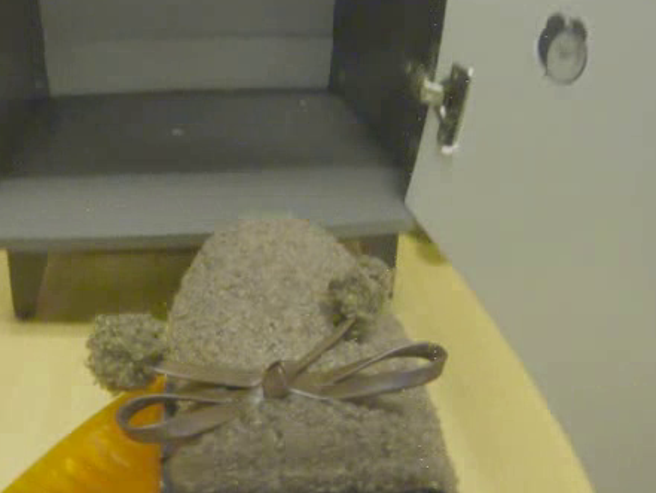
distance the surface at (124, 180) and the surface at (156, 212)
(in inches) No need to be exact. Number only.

2

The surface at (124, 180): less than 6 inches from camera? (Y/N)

N

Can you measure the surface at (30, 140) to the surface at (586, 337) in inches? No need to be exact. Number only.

19

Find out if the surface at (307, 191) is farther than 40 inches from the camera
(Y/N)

N

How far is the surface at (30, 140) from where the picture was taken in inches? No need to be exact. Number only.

15

